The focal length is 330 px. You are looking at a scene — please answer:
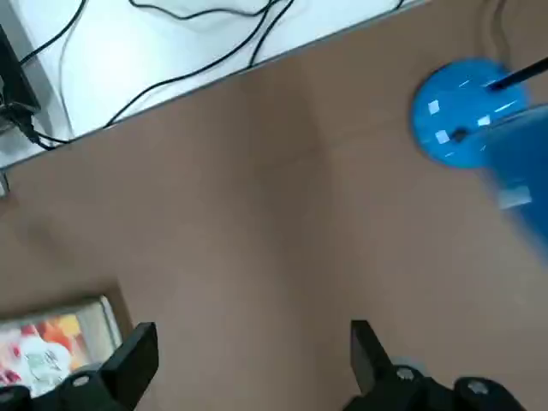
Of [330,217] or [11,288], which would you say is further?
[11,288]

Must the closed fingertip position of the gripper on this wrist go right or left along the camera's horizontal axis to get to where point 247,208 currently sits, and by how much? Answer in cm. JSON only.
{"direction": "left", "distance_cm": 3.2}

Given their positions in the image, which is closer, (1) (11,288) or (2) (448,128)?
(2) (448,128)

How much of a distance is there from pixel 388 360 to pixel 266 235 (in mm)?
381

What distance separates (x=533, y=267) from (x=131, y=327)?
58.9 cm

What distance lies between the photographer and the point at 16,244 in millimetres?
546

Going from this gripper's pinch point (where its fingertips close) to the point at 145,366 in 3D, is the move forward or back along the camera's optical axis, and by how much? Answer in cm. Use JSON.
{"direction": "back", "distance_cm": 2.9}

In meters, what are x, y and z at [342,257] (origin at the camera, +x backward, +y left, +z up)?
(-0.470, -0.095, -0.071)

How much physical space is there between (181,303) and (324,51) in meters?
0.424

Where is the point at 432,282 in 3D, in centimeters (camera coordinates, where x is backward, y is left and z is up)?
(-45.4, -21.7, -10.5)

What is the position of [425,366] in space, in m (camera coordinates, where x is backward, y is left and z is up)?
(-0.465, -0.212, -0.226)

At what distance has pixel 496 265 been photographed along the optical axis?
440mm

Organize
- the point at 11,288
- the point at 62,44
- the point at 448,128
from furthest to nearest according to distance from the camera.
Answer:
the point at 11,288 > the point at 62,44 > the point at 448,128

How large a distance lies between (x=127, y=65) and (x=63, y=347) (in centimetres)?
43.1

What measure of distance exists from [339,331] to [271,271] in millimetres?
132

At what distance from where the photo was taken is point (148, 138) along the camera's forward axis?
1.637ft

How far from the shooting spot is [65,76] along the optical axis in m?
0.512

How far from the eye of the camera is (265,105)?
469 mm

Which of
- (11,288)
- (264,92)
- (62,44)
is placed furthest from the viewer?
(11,288)

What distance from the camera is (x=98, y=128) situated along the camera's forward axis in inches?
20.14

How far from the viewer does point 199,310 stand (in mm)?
508

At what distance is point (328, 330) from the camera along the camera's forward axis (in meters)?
0.481

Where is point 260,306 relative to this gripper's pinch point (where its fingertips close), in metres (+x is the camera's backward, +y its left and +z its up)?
(-0.338, 0.013, -0.094)

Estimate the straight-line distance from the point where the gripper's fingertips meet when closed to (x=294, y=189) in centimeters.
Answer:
32.8

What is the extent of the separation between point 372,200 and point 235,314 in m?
0.262

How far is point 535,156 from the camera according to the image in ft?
0.560

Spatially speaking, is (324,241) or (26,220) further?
(26,220)
